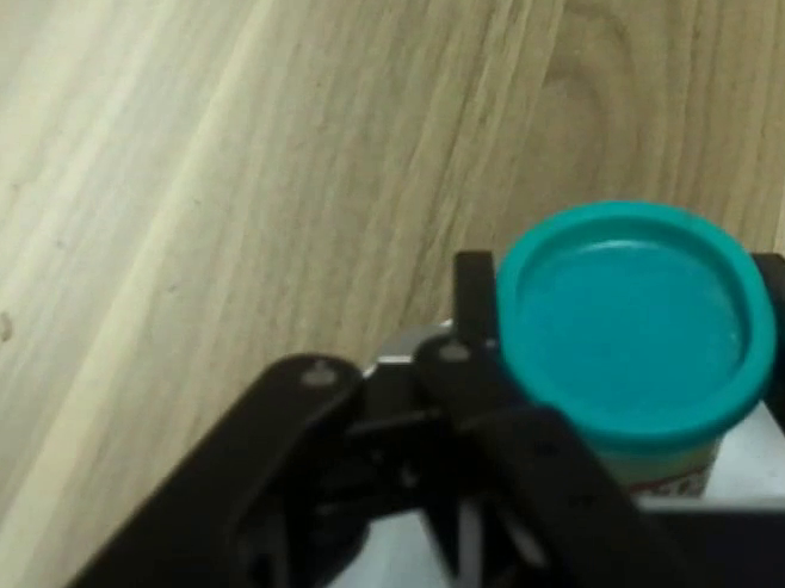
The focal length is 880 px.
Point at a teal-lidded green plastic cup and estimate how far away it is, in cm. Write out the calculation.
Pixel: (630, 290)
Opposite edges: (535, 226), (740, 420)
Apparent size = √((740 - 535)² + (420 - 226)²) = 282 px
True size ≈ 4.7 cm
Depth = focal length · true size / apparent size = 880 · 4.7 / 282 = 14.7 cm
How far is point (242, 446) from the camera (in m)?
0.10
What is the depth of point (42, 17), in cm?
21.6
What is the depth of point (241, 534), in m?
0.09
